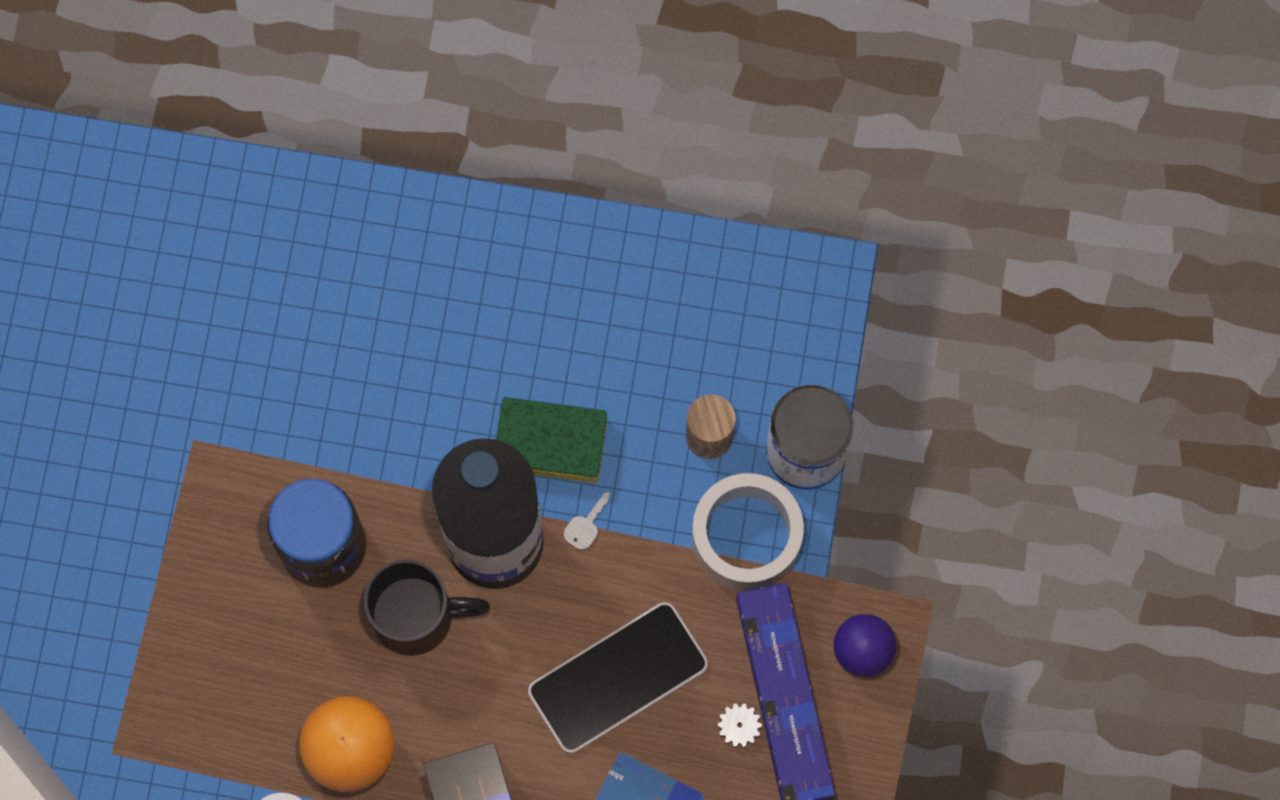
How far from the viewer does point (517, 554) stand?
2.837 m

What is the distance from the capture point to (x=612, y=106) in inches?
159.17

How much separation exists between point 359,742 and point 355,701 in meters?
0.042

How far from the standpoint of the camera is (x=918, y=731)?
386.1 centimetres

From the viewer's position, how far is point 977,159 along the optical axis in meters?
4.028

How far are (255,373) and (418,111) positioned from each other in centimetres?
109.0

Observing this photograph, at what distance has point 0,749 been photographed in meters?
2.582

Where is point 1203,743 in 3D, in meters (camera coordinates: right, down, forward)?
(0.669, 0.408, 3.859)

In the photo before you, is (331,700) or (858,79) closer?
(331,700)

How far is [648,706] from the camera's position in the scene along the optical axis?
292.8 cm

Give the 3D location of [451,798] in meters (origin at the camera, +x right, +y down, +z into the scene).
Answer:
(-0.164, 0.347, 2.833)

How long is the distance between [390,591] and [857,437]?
3.651ft

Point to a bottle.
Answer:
(489, 512)

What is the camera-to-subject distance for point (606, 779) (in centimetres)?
291.8

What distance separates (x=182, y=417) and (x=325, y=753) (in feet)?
1.179

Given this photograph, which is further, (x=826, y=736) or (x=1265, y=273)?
(x=1265, y=273)

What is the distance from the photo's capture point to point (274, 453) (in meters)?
2.988

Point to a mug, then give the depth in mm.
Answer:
[414,607], 2951 mm

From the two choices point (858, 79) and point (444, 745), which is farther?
point (858, 79)
